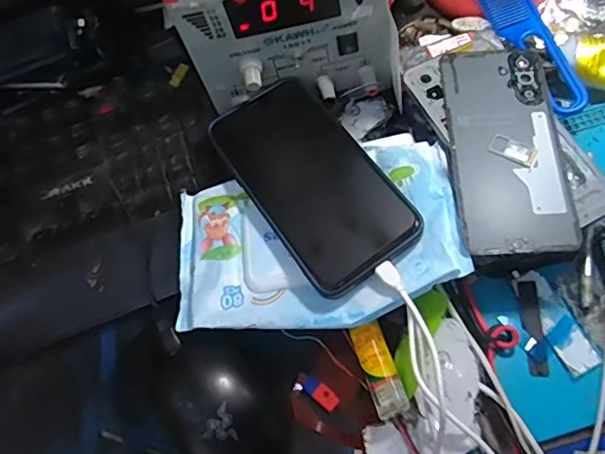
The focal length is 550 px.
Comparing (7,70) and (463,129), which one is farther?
(7,70)

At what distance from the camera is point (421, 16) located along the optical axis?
457mm

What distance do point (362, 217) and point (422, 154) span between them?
0.061m

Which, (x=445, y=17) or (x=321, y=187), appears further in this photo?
(x=445, y=17)

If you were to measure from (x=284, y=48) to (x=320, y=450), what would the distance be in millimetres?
267

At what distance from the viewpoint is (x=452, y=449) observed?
33.8 centimetres

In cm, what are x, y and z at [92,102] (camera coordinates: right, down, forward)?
(-15.9, -9.8, 44.2)

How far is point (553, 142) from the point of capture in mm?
348

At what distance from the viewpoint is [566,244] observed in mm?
320

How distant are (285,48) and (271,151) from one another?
74 mm

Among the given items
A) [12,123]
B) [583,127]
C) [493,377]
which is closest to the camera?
[493,377]

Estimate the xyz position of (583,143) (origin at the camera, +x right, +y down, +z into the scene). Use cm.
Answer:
(21.9, -6.5, 39.6)

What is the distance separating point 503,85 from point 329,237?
16.7cm

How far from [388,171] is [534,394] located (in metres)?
0.170

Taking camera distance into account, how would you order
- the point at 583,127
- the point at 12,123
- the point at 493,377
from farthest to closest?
the point at 12,123 > the point at 583,127 > the point at 493,377

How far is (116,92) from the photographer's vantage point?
0.443 meters

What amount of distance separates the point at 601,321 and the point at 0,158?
44.3 centimetres

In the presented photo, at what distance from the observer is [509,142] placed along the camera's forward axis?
1.148 feet

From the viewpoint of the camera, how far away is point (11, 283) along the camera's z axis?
40.9 cm

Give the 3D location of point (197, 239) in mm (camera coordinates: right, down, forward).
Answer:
(-66, 6, 376)

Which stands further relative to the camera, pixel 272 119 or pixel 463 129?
pixel 272 119

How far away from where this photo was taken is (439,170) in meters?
0.356

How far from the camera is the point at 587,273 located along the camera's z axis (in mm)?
353
